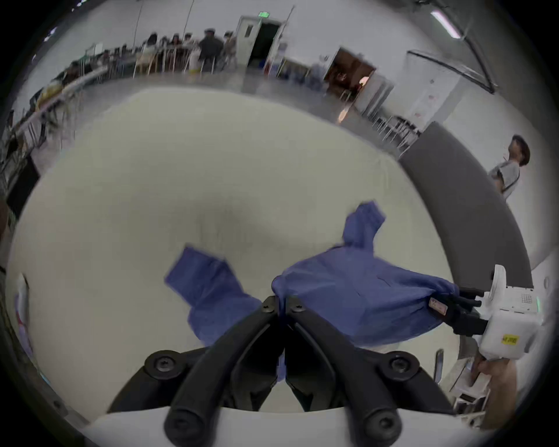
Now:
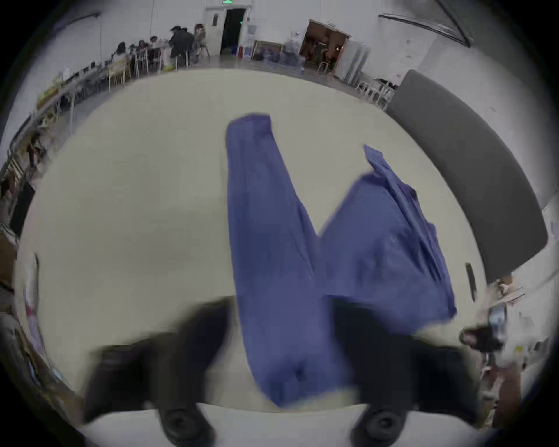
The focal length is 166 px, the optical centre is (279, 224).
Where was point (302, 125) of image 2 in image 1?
[295, 194]
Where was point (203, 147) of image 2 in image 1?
[169, 222]
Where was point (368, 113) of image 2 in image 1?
[383, 165]
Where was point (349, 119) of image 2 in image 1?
[358, 179]
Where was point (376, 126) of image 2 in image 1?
[387, 185]
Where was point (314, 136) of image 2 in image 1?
[304, 214]
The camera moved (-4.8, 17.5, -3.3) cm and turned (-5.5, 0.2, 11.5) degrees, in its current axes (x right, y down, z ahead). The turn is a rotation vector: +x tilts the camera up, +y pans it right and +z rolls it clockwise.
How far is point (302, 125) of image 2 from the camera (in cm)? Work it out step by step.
Match in image 1: (295, 194)
Lens distortion: too large to triangulate
Depth ≈ 43.7 cm
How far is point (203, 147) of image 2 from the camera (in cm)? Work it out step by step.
Match in image 1: (169, 222)
Lens distortion: too large to triangulate
Depth ≈ 30.1 cm
